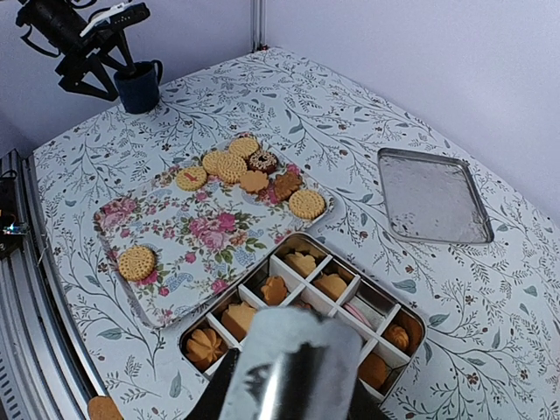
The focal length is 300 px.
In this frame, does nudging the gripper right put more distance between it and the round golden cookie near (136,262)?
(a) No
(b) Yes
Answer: (b)
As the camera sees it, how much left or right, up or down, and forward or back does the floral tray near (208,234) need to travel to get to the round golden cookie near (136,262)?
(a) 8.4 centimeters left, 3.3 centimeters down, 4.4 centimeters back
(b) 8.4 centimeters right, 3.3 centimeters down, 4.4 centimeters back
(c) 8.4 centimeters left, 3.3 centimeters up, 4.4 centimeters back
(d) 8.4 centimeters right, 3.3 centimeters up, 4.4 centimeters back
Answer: (a)
